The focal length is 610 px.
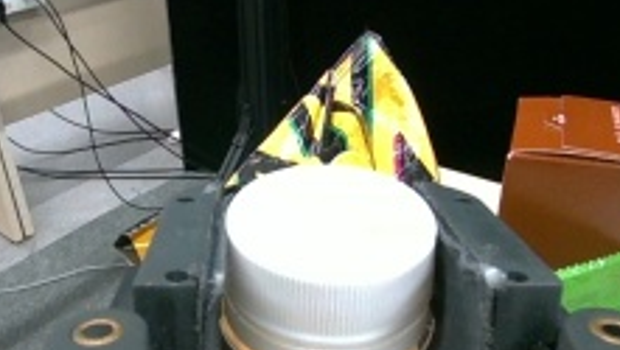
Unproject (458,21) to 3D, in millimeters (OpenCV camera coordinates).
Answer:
(277, -289, 1172)

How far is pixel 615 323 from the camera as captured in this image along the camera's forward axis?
7.2 centimetres

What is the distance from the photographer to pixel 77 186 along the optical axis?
5.879ft

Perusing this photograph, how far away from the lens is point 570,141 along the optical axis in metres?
0.221

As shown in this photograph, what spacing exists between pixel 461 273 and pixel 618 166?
0.152 metres

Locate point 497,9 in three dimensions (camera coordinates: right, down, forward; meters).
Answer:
(0.334, -0.296, 1.122)

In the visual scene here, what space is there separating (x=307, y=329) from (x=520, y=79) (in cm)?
115.6

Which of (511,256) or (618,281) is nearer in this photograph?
(511,256)

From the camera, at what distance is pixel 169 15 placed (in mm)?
1280

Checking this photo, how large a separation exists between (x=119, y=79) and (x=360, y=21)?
2.338ft

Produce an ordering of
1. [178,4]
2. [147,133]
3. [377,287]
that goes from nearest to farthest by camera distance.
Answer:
[377,287], [178,4], [147,133]

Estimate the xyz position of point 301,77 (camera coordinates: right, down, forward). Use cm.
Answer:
(-2.2, -22.9, 143.4)

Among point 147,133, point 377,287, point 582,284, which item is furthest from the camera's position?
point 147,133

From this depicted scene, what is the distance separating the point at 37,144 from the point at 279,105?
0.993 meters

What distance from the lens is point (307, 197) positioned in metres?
0.094

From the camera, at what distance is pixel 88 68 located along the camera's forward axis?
1522 mm

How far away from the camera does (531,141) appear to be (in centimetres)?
22.4

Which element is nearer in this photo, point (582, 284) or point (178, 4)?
point (582, 284)

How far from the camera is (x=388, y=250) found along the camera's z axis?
0.084 metres

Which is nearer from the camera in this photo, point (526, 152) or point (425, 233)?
point (425, 233)

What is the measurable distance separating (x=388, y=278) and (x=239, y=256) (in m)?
0.020

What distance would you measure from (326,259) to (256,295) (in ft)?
0.035

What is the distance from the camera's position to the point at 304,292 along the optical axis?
0.257 feet
